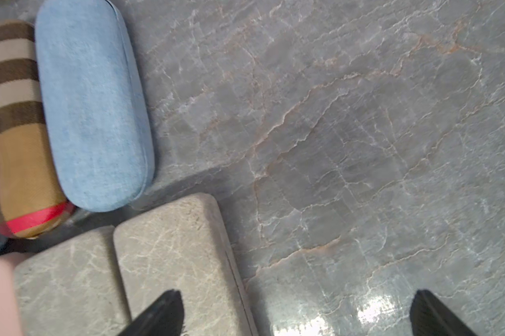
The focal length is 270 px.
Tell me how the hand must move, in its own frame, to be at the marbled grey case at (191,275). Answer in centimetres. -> 6.8 to the left, 5.6 down, 6.2 forward
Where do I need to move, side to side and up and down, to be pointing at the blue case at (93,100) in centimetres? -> 15.2 to the left, 3.2 up
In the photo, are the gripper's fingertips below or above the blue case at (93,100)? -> below
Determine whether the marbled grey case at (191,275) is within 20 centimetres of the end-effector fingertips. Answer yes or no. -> yes
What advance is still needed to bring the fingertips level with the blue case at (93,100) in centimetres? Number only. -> 13.4
